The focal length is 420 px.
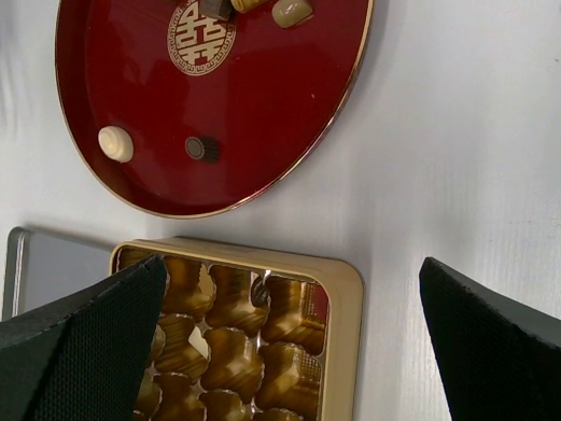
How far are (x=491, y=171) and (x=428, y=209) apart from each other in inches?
1.70

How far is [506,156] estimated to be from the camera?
0.241 metres

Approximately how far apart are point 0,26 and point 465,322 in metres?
0.571

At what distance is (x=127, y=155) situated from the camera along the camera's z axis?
1.240 feet

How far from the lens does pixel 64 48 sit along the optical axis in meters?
0.395

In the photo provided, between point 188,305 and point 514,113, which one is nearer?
point 514,113

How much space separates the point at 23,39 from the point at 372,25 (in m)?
0.396

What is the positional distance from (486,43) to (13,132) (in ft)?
1.552

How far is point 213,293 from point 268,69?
0.546 feet

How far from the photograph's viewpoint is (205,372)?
0.284 meters

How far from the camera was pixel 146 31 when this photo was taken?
0.372m

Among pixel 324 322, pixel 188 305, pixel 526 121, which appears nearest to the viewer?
pixel 526 121

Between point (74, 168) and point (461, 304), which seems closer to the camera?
point (461, 304)

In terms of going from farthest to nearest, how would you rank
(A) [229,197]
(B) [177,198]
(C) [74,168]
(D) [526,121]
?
(C) [74,168]
(B) [177,198]
(A) [229,197]
(D) [526,121]

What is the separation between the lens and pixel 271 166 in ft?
1.021

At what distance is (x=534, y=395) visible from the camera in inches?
2.91

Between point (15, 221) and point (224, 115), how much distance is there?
297 mm

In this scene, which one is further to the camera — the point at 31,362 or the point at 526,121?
the point at 526,121

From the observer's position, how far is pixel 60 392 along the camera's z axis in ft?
0.277

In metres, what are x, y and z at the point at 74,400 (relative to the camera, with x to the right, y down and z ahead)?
(-0.043, 0.040, 0.089)

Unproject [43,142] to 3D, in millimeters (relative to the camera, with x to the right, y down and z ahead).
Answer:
(-246, -71, 447)

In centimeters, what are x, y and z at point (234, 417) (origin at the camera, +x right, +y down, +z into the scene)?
(-3.3, 14.8, 30.0)

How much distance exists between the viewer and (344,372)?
0.850ft
